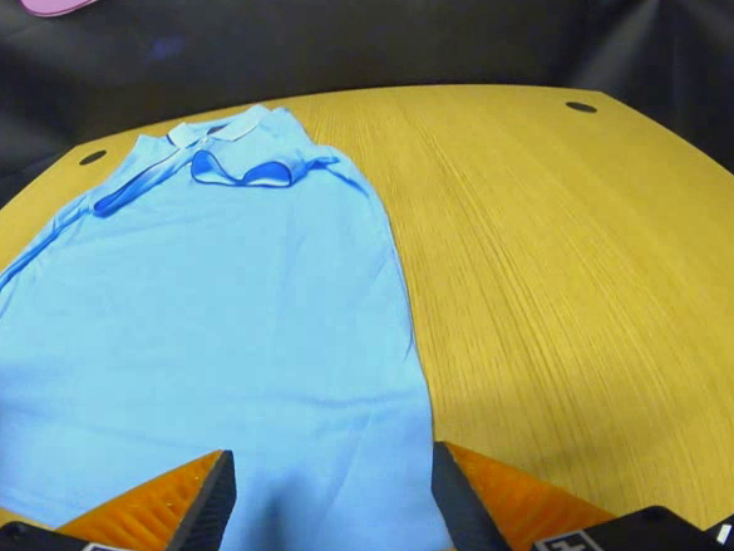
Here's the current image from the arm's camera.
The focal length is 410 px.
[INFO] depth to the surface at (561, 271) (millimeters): 256
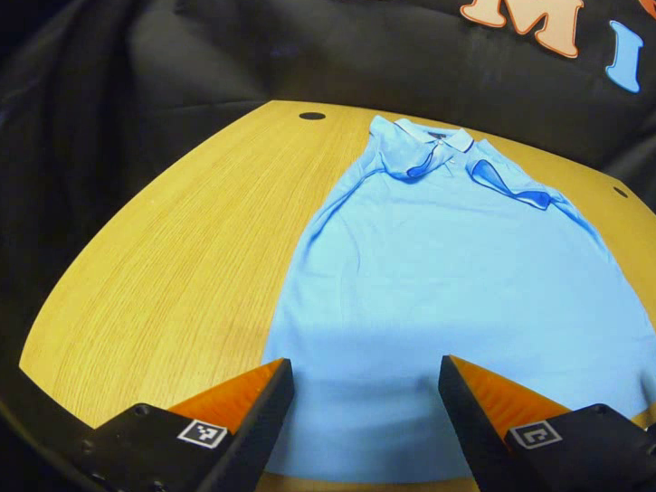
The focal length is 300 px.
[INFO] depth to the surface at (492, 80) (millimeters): 476
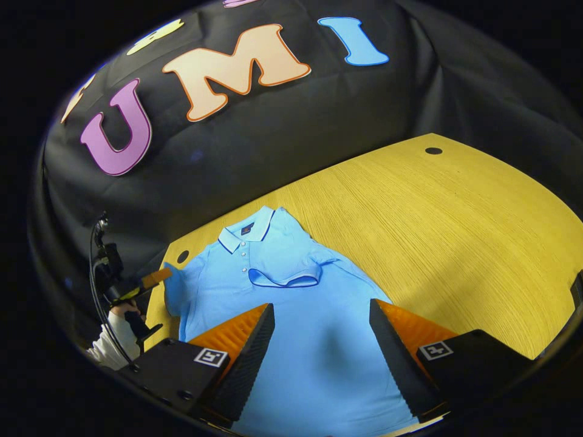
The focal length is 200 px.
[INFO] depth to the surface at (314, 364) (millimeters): 180
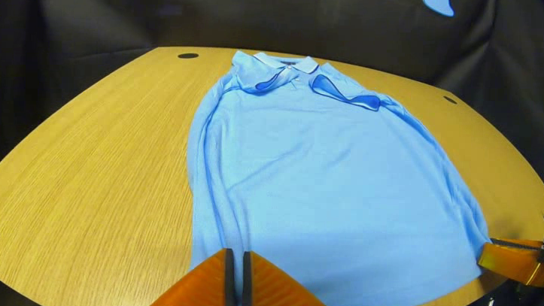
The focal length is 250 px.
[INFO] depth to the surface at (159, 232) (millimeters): 155
